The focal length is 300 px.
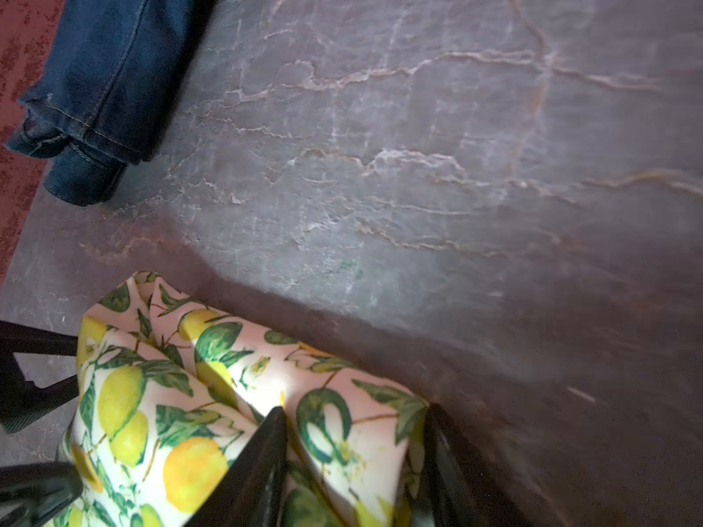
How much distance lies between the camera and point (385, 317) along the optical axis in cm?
11.3

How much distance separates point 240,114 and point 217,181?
0.136 ft

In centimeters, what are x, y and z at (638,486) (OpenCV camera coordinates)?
(6.9, 5.0, 7.3)

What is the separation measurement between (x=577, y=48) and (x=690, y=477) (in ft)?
0.372

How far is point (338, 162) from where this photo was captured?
0.137 metres

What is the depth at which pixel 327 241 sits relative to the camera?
0.435ft

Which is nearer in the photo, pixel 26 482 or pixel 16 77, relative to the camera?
pixel 26 482

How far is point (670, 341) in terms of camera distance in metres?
0.074

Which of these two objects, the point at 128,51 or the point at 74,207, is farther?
the point at 74,207

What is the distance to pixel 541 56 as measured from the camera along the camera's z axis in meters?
0.100

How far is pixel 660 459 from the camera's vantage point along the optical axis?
0.072 m

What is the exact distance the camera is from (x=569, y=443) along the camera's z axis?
0.265ft

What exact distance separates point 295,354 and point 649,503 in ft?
0.328

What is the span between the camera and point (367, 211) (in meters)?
0.125

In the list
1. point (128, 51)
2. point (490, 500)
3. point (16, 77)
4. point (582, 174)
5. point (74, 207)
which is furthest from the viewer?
point (16, 77)

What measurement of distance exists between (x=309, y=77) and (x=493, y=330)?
0.479ft

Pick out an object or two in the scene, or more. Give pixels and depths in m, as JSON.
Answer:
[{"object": "denim skirt", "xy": [117, 77], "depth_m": 0.206}]

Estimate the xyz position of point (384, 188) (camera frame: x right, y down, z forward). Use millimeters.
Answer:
(14, -29, 122)
